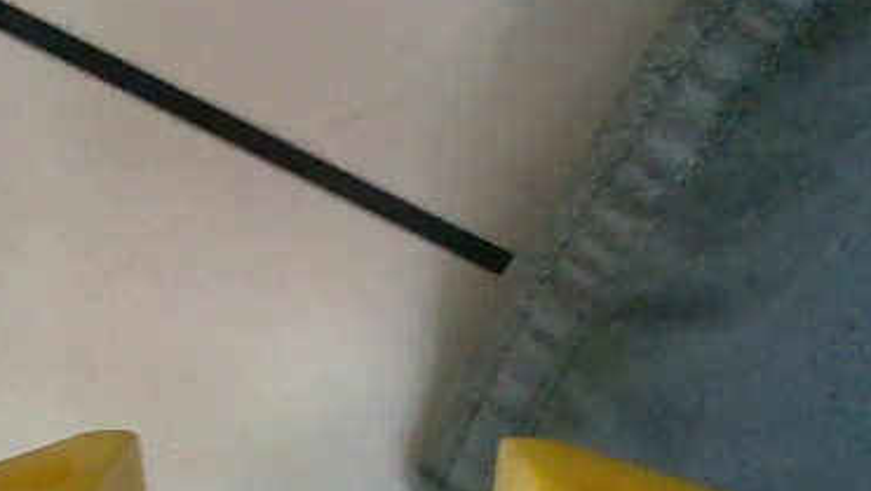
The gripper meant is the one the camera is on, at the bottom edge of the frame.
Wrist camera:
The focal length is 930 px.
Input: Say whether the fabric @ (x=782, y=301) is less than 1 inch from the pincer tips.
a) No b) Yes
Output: a)
